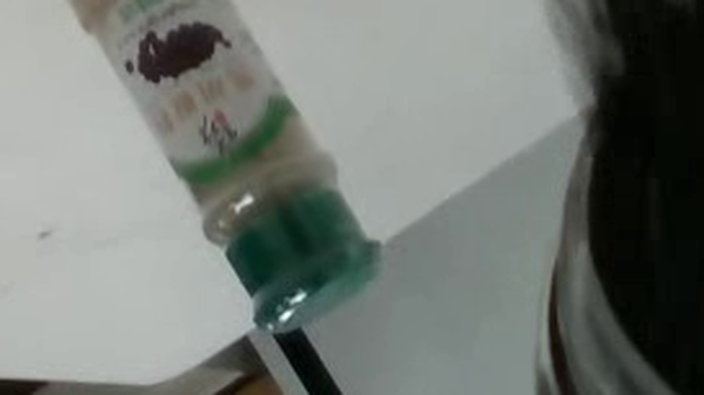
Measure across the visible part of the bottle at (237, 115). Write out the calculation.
True size ≈ 3.3 cm
Opposite edges: (168, 156), (282, 90)
Apparent size = √((282 − 168)² + (156 − 90)²) = 132 px
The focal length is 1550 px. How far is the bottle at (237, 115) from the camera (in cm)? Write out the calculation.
Distance from the camera = focal length × true size / apparent size = 1550 × 3.3 / 132 = 38.8 cm
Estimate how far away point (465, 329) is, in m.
1.081
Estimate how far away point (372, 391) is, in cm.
110.1
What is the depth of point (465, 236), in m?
1.077
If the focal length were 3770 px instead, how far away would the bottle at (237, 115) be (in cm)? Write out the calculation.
Distance from the camera = focal length × true size / apparent size = 3770 × 3.3 / 132 = 94.2 cm
